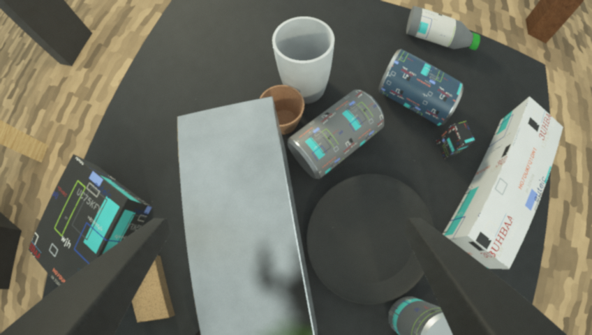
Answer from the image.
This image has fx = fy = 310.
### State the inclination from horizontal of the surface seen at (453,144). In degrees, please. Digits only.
90

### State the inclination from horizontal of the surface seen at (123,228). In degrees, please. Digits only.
90

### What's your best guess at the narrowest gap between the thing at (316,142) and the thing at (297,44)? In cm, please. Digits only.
3.0

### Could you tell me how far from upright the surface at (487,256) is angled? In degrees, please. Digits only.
1

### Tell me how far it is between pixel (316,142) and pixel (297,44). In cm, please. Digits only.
15.1

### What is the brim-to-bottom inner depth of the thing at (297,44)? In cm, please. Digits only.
11.3

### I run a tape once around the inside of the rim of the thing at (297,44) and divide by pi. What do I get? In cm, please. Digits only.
6.9

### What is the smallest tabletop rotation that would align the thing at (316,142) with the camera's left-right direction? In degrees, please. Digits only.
38

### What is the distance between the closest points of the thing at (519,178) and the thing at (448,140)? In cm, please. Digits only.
4.2

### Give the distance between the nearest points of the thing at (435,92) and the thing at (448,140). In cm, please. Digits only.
1.2

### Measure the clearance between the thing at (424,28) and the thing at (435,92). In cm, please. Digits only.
6.9

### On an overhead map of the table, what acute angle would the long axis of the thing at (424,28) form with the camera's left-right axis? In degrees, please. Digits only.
17

